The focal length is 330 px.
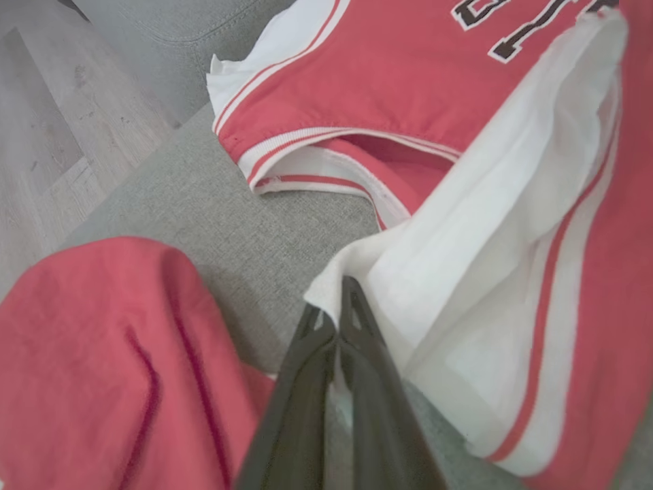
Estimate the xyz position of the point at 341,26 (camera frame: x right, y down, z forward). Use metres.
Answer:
(0.010, -0.133, 0.205)

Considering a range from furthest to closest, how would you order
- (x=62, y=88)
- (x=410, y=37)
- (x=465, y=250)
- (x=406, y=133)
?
(x=62, y=88)
(x=410, y=37)
(x=406, y=133)
(x=465, y=250)

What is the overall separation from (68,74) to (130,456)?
55.13 inches

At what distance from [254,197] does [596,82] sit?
0.151m

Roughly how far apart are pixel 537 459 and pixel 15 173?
51.81 inches

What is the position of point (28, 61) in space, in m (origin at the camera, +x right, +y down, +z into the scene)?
(-1.109, -0.684, 1.233)

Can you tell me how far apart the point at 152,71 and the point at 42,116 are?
929 mm

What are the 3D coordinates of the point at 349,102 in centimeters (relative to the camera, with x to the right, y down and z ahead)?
(1.2, -7.3, 17.3)

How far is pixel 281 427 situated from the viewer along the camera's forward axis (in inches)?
2.33

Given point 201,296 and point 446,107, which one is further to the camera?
point 446,107

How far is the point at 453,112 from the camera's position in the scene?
0.153 meters

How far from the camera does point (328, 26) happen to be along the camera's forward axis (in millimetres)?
210

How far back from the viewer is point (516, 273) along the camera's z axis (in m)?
0.105

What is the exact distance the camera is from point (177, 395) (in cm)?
10.7

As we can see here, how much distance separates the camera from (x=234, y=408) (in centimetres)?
10.2

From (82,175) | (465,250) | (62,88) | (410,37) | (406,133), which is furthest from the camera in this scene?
(62,88)

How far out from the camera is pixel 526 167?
10.2 cm

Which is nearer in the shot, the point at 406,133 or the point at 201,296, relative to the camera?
the point at 201,296

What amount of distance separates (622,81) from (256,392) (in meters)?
0.183

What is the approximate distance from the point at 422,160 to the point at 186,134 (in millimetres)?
158

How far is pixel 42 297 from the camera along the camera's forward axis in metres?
0.154

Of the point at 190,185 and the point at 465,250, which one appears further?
the point at 190,185

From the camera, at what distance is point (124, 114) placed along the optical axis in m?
0.905
